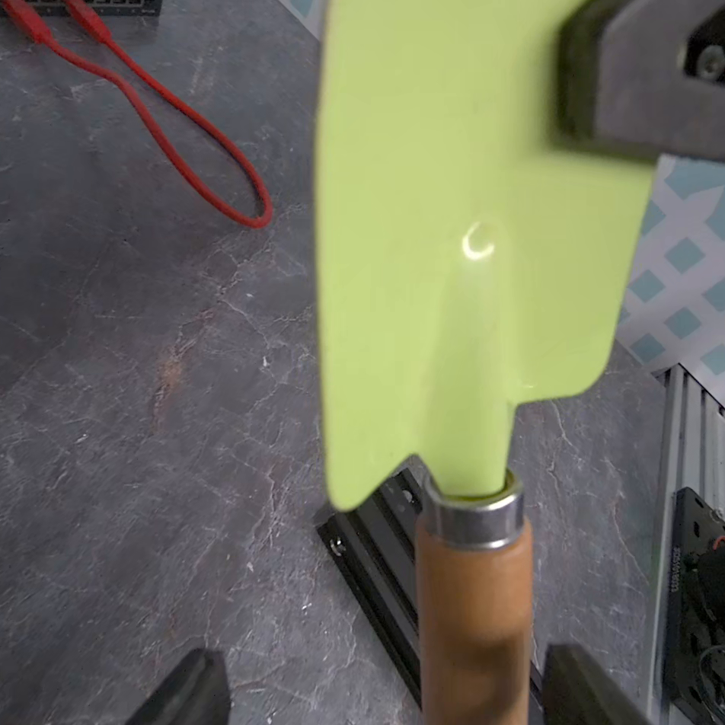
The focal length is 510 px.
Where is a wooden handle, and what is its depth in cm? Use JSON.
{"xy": [474, 659], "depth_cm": 8.9}
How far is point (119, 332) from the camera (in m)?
0.264
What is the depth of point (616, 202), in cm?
7.4
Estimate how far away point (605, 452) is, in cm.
44.5
